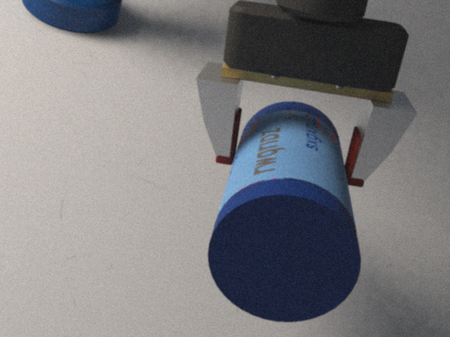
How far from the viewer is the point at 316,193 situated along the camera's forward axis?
0.215 meters

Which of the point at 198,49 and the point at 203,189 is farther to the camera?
the point at 198,49

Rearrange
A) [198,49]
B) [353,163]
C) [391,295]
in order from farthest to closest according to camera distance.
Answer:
[198,49] > [391,295] > [353,163]

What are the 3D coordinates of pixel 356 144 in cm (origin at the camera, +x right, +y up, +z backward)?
(7.2, 1.3, -28.3)

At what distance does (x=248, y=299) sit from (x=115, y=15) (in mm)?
442

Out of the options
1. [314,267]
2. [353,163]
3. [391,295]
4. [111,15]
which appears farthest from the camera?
[111,15]

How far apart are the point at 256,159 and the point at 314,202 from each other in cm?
5.1

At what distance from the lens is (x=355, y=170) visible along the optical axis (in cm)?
28.8

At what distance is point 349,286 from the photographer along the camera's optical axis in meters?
0.224

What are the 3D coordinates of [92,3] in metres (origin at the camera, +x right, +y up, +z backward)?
(-0.141, 0.176, -0.550)

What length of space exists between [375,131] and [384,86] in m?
0.024

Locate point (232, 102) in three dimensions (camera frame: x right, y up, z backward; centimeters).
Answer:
(0.4, 3.5, -27.5)

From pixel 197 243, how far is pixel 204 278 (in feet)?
0.106

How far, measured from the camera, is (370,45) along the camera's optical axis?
0.839 ft

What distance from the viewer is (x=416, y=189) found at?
556 millimetres

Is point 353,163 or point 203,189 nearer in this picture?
point 353,163

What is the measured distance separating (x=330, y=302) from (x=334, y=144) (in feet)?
0.314

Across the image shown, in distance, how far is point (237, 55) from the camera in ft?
0.876

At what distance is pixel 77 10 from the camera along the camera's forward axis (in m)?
0.543

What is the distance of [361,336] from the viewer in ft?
1.274

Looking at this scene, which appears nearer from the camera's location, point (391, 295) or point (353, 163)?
point (353, 163)

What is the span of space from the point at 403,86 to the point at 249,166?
0.559 metres

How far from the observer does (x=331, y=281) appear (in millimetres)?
224
